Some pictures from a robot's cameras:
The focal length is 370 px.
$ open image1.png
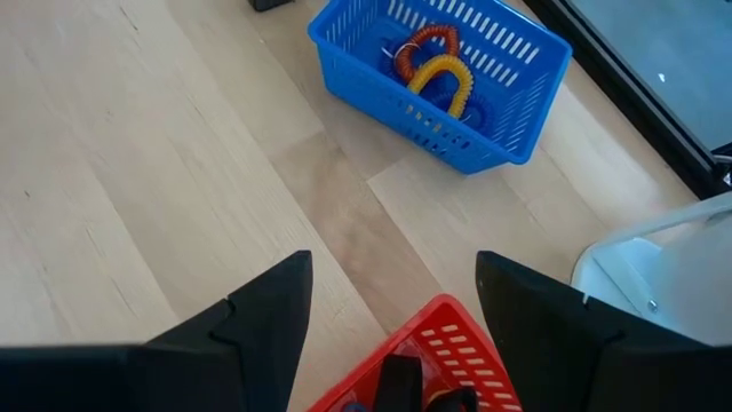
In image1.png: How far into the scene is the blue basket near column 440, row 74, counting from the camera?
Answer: 26.9 cm
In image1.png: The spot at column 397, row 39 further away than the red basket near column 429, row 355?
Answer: yes
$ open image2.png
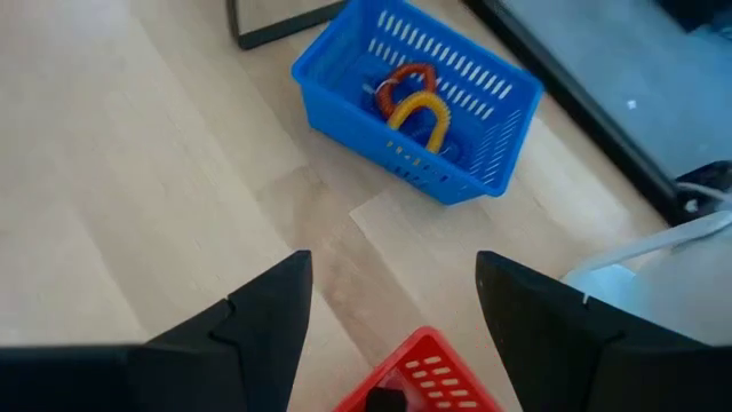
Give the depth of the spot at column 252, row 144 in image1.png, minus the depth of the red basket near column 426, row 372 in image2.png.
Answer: 4.0 cm
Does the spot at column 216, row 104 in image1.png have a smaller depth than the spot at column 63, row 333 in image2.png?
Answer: no
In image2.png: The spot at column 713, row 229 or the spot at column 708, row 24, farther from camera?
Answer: the spot at column 708, row 24
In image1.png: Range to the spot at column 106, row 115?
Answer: 23.6 cm
